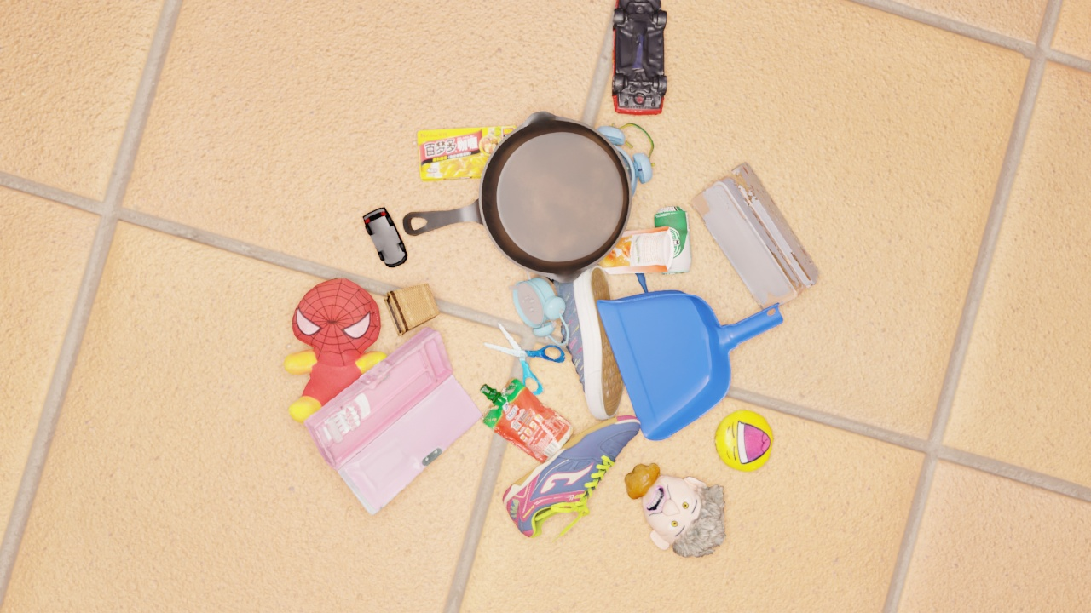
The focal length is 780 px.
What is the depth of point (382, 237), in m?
1.18
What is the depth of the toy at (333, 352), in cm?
115.7
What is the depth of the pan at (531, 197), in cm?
116.9
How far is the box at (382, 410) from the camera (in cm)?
113.8
